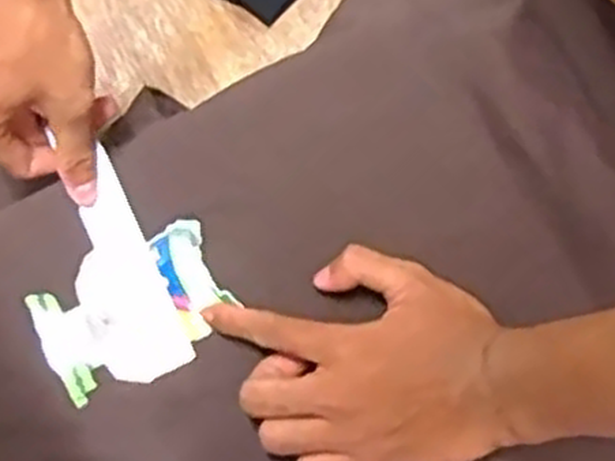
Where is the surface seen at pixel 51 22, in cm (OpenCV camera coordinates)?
(-12.9, -10.5, 46.0)

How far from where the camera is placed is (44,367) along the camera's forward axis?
0.512m

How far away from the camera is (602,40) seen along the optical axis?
0.625 metres

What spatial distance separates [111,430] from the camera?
20.10 inches

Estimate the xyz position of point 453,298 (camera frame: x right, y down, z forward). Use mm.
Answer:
(80, 36, 501)

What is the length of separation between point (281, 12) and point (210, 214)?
0.200 metres

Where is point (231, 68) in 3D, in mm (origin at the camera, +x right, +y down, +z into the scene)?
(-54, -116, 653)

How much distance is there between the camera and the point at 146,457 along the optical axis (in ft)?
1.673

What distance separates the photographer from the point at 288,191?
21.00 inches

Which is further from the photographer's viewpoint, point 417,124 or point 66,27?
point 417,124

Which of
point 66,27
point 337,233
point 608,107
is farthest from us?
point 608,107

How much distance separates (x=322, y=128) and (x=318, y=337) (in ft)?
0.418

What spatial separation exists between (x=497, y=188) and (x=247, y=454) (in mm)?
206

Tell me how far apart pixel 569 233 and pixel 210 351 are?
21.9 cm

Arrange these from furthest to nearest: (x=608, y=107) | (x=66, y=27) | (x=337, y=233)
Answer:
(x=608, y=107) → (x=337, y=233) → (x=66, y=27)

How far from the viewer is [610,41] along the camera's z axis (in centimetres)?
62.8

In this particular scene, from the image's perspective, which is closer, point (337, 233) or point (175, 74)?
point (337, 233)

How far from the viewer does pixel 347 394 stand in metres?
0.475

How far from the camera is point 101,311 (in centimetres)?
51.7

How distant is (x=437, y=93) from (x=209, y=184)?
144 mm

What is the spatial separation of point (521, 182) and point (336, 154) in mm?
110

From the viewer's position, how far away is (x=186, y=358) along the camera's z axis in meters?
0.520

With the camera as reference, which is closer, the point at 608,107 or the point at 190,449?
the point at 190,449
